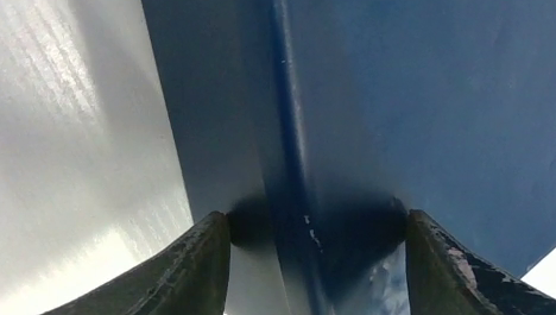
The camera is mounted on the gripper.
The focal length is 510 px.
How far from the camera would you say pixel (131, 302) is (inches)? 3.3
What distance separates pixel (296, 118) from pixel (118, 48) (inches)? 2.6
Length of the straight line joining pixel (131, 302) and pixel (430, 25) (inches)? 3.8
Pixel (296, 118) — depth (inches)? 4.4
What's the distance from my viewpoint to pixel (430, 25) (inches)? 5.1
